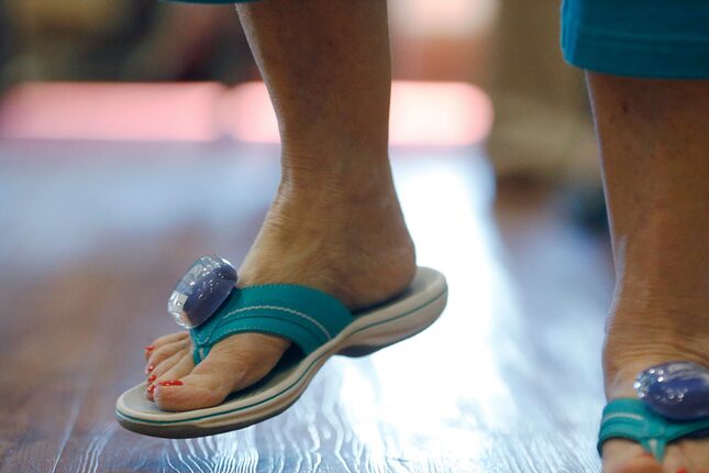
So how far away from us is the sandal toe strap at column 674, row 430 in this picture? approx. 0.803 meters
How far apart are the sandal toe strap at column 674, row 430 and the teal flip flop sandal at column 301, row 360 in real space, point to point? approx. 0.212 meters
